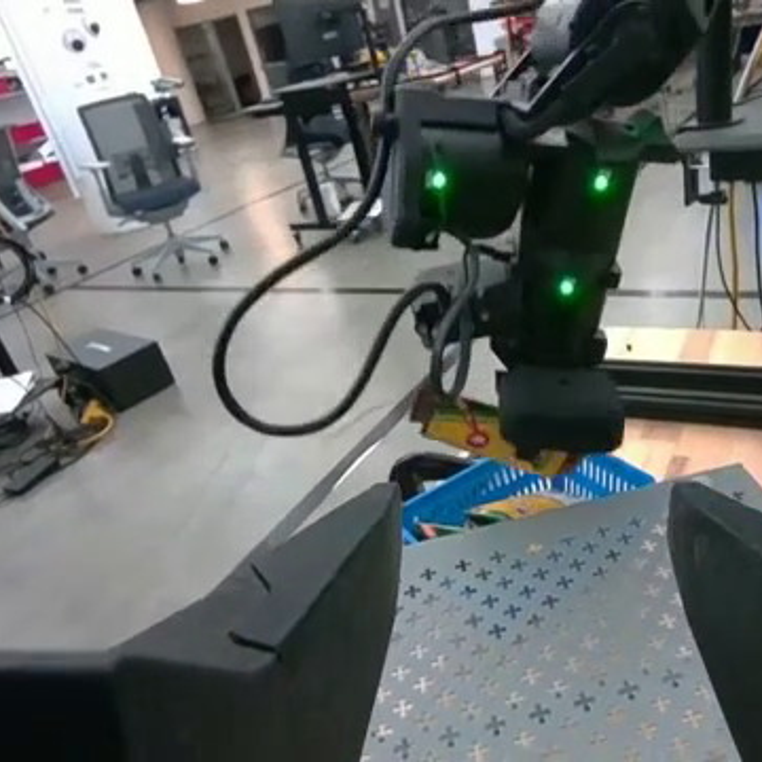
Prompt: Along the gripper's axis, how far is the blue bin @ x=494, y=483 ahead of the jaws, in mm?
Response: Still 370 mm.

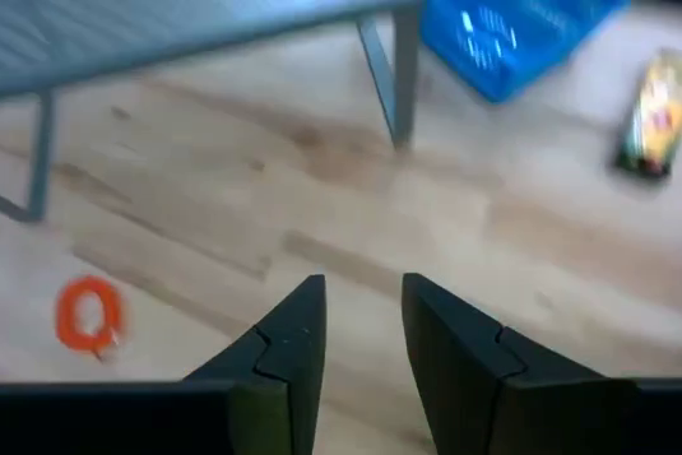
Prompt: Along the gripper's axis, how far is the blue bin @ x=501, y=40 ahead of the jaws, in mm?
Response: Still 243 mm.

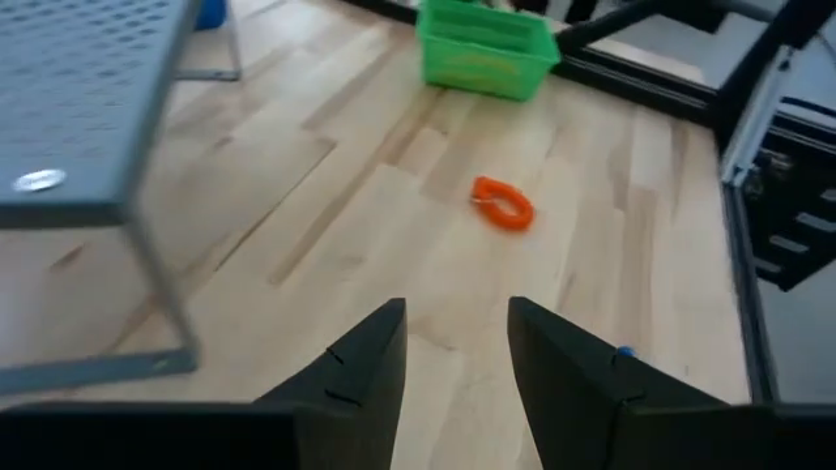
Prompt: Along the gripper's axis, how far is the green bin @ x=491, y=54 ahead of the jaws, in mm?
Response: Still 379 mm.

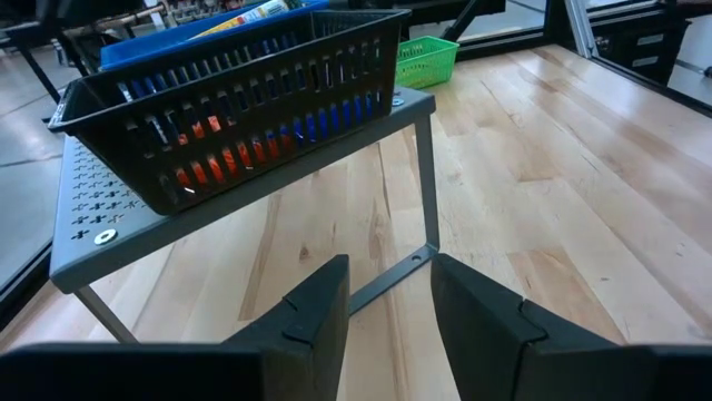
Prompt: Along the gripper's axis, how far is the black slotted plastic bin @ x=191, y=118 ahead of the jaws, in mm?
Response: Still 50 mm.

